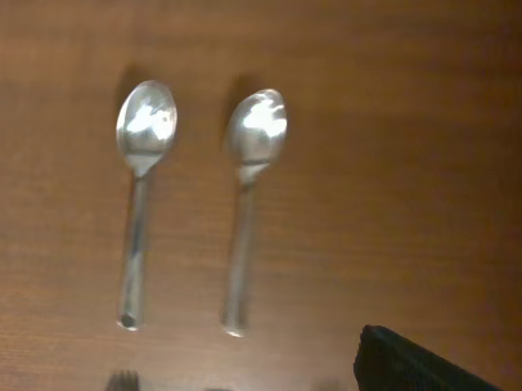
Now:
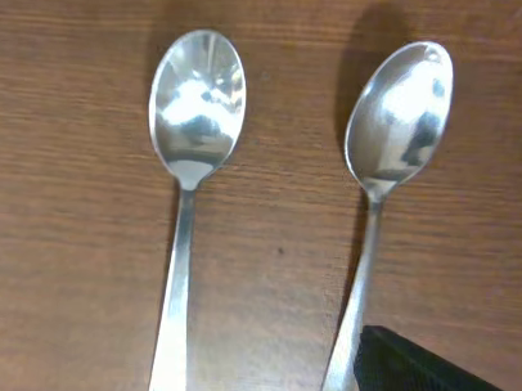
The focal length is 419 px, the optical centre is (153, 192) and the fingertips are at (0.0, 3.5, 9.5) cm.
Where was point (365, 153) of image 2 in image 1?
[236, 151]
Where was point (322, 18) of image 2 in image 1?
[211, 81]
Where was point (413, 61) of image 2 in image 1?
[260, 99]
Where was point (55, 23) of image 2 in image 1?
[61, 79]
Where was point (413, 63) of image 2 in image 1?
[260, 101]
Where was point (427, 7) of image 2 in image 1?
[267, 77]
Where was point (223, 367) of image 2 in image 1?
[163, 286]
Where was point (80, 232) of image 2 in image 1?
[75, 202]
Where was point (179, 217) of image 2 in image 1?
[135, 192]
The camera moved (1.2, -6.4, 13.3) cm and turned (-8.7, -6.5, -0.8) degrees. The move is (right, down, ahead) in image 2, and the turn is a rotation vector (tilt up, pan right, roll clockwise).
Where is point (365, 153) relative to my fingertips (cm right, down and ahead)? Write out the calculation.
Match in image 1: (236, 151)
Lens distortion: small
Corrected for the turn = (236, 151) rotated by (8.7, 6.5, 0.8) degrees = (291, 85)
Shift in x = 291 - 365 = -74 px
Pixels from centre = 291 - 153 = 138 px
Depth = (focal length × move right - pixels from centre × move ahead) / shift = (419 × 1.2 - 138 × 13.3) / (-74) = (502.8 - 1835.4) / (-74) = -1332.6 / (-74) = 18.0 cm
Right of the camera = (x - centre x) × depth / focal length = (365 - 153) × 18.0 / 419 = 9.1 cm
Down from the camera = (y - centre y) × depth / focal length = (153 - 192) × 18.0 / 419 = -1.7 cm
From the fingertips = (right, down, depth) - fingertips = (9.1, -1.7, 18.0) - (0.0, 3.5, 9.5) = (9.1, -5.2, 8.5) cm
Would closing now pinch that exact spot? no
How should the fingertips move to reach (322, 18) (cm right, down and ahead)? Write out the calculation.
Match in image 1: (211, 81)
Lens distortion: small
Corrected for the turn = (211, 81) rotated by (8.7, 6.5, 0.8) degrees = (267, 7)
Shift in x = 267 - 322 = -55 px
Pixels from centre = 267 - 153 = 114 px
Depth = (focal length × move right - pixels from centre × move ahead) / shift = (419 × 1.2 - 114 × 13.3) / (-55) = (502.8 - 1516.2) / (-55) = -1013.4 / (-55) = 18.4 cm
Right of the camera = (x - centre x) × depth / focal length = (322 - 153) × 18.4 / 419 = 7.4 cm
Down from the camera = (y - centre y) × depth / focal length = (18 - 192) × 18.4 / 419 = -7.6 cm
From the fingertips = (right, down, depth) - fingertips = (7.4, -7.6, 18.4) - (0.0, 3.5, 9.5) = (7.4, -11.1, 8.9) cm
Would closing now pinch that exact spot? no
